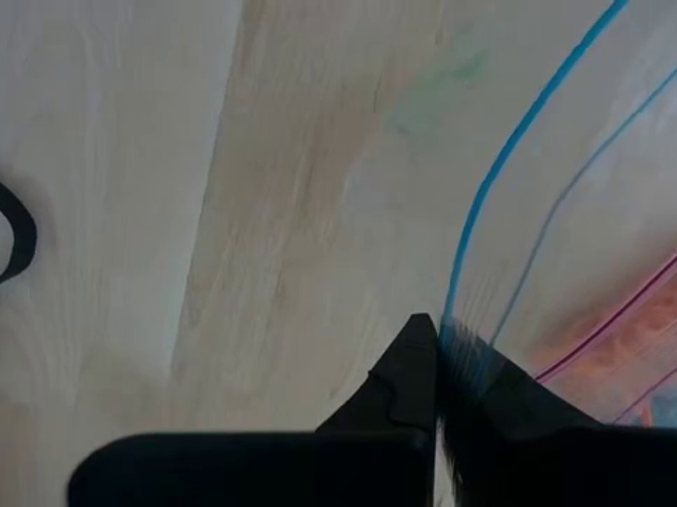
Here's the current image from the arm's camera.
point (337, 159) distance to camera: 22cm
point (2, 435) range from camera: 25cm
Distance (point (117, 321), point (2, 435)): 9cm
